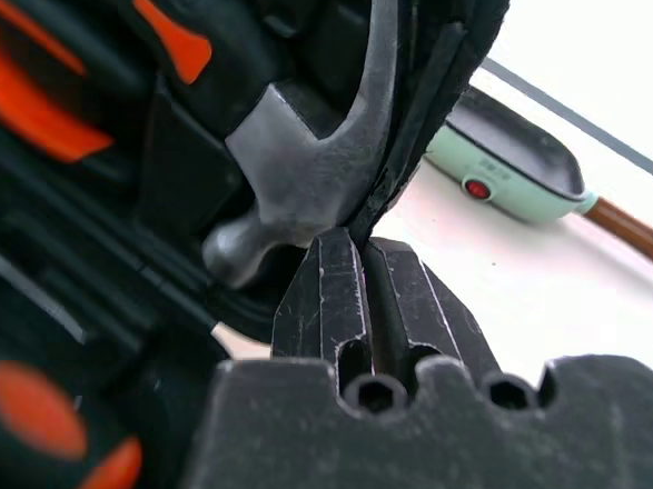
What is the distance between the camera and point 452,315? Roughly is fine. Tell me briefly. The distance from the camera to point 452,315 is 3 inches.
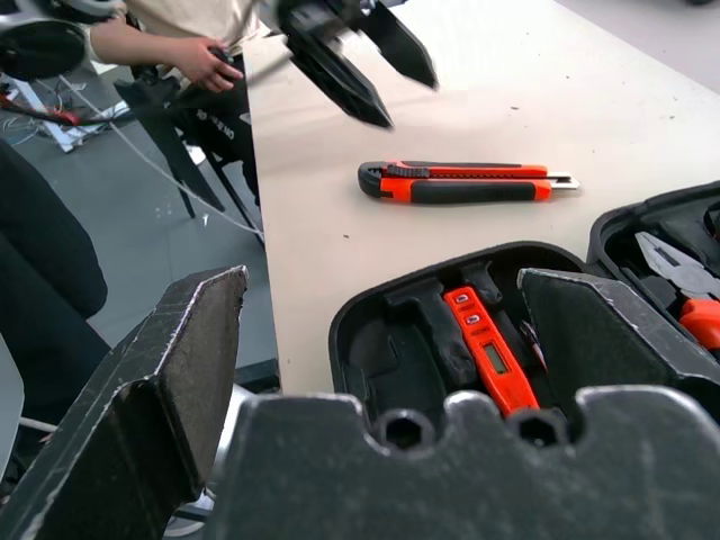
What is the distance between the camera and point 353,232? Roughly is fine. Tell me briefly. The distance from the camera to point 353,232 is 12 inches.
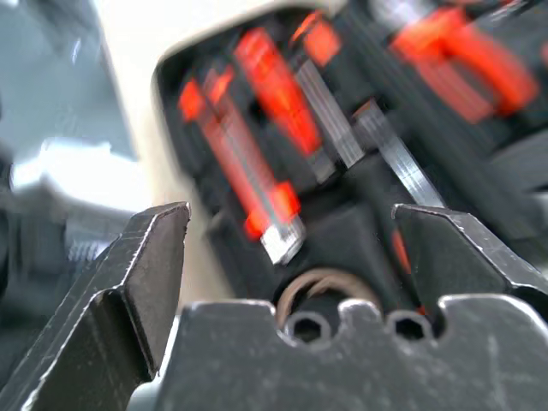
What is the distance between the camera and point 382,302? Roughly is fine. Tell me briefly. The distance from the camera to point 382,302 is 7 inches.
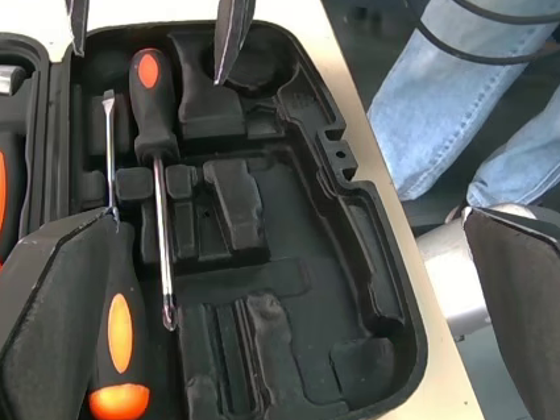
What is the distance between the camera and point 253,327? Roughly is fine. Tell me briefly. The distance from the camera to point 253,327 is 8 inches.
